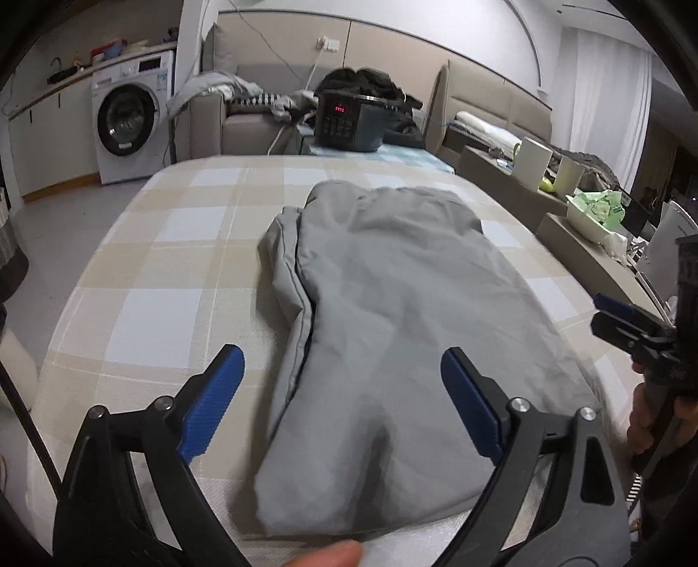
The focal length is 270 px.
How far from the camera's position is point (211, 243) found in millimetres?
293

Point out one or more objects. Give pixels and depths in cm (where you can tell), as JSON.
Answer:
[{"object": "red display", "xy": [340, 109], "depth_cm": 84.3}, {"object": "grey garment", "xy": [384, 314], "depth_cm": 21.1}, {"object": "ledge", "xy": [589, 244]}, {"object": "washing machine", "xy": [131, 131]}, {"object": "checked bed cover", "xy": [144, 305], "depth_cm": 20.6}]

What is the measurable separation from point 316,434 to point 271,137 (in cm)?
158.0

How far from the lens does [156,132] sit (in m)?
1.274

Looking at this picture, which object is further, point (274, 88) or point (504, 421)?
point (274, 88)

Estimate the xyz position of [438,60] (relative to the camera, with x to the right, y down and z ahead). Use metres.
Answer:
(1.046, -2.355, 2.098)

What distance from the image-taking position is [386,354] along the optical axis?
18.5 centimetres

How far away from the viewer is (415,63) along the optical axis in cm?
209.9

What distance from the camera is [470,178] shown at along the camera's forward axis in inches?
34.53

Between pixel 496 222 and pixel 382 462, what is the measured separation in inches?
19.76

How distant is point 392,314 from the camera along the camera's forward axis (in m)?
0.212

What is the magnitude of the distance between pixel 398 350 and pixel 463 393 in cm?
10.2

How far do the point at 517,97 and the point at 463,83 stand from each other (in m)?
0.996

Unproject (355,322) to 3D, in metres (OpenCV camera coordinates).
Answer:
(0.009, 0.035, 0.197)

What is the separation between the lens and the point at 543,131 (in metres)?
2.794

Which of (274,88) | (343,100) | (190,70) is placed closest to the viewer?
(343,100)

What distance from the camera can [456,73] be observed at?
2.204 meters

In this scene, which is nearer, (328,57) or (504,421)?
(504,421)
